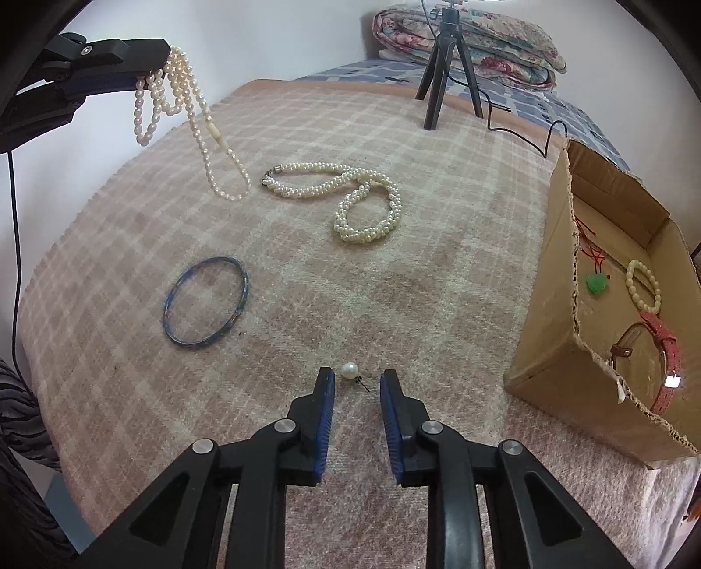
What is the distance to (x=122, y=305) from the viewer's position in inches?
6.47

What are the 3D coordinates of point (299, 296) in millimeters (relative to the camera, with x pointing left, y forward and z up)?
(31, 157, 5)

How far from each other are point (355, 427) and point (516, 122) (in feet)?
1.680

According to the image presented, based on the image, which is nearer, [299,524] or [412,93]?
[299,524]

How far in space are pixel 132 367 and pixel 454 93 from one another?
74.1 cm

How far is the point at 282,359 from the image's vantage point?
13.8 centimetres

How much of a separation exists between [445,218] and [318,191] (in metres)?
0.102

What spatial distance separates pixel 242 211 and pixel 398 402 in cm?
19.1

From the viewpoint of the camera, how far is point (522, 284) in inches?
6.03

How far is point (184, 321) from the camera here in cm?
15.4

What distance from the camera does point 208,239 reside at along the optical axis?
0.624 ft

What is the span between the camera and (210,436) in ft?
0.384

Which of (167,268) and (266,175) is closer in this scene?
(167,268)

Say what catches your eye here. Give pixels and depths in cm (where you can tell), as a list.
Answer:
- pearl earring (349, 371): 13.1 cm
- cardboard box (543, 324): 10.1 cm
- blanket (438, 285): 15.6 cm
- twisted pearl necklace (351, 197)
- looped pearl strand (175, 92)
- blue bangle (206, 303)

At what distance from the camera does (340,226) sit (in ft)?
0.582

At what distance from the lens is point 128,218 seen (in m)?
0.225

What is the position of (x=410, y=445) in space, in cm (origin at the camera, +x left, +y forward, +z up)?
(-1.7, 7.1, -4.2)

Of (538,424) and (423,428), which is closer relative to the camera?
(423,428)
